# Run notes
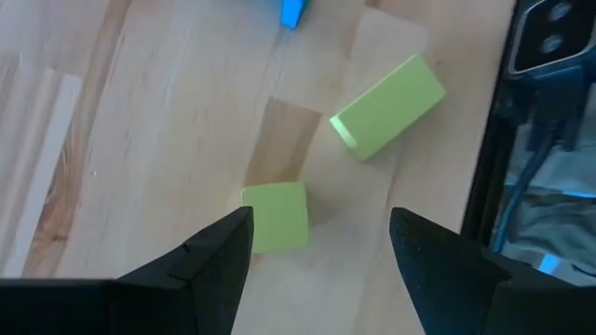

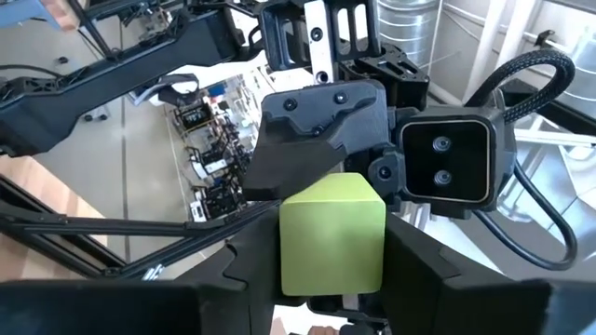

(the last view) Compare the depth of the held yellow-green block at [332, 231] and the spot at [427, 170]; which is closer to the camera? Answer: That would be the held yellow-green block at [332, 231].
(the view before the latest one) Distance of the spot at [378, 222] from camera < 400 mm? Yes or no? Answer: yes
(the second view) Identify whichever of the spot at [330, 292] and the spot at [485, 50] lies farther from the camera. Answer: I think the spot at [485, 50].
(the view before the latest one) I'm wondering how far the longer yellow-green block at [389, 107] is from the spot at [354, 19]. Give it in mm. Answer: About 57 mm.
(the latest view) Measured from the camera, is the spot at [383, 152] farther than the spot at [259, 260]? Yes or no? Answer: yes
